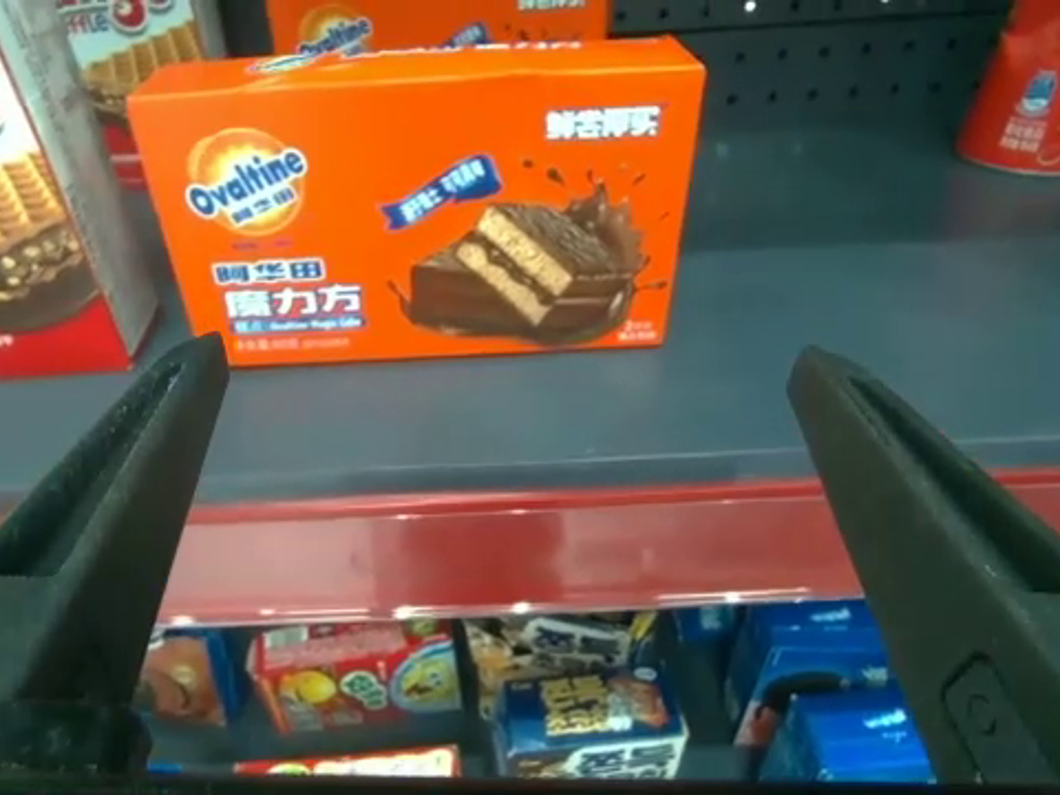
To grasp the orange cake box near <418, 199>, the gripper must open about 10.3 centimetres.
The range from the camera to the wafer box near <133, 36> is 35.4 centimetres.
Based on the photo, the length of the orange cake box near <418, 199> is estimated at 17.1 centimetres.
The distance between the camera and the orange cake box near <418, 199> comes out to 23.4 centimetres.
